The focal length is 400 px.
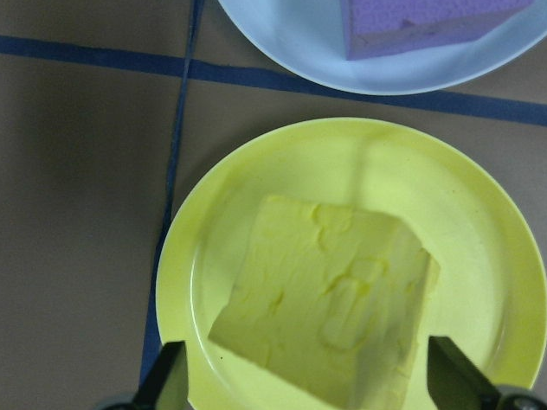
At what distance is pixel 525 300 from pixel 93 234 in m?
0.233

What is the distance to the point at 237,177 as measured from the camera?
210 mm

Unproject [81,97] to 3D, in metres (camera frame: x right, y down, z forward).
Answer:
(-0.108, -0.061, 0.226)

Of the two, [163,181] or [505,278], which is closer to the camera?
[505,278]

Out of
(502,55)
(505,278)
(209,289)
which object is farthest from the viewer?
(209,289)

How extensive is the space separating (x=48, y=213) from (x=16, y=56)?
0.302 ft

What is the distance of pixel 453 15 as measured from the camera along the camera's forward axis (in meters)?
0.137

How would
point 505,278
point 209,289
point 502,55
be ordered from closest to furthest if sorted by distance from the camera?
point 502,55 → point 505,278 → point 209,289

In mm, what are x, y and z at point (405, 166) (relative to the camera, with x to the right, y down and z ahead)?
(65, -19, 198)

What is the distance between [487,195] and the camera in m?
0.189

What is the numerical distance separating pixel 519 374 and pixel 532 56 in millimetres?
153

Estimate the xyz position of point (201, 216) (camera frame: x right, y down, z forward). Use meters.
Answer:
(-0.038, 0.006, 0.213)

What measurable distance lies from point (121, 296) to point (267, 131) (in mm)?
129

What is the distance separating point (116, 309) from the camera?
9.36 inches

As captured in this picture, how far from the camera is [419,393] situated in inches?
8.37

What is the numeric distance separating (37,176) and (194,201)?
104mm

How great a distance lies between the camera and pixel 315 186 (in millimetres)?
207

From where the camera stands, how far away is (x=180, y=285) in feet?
0.718

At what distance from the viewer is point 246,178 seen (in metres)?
0.211

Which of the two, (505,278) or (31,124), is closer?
(505,278)

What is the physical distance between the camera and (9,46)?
9.04 inches

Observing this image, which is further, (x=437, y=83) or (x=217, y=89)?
(x=217, y=89)

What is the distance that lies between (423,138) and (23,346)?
26.5 cm
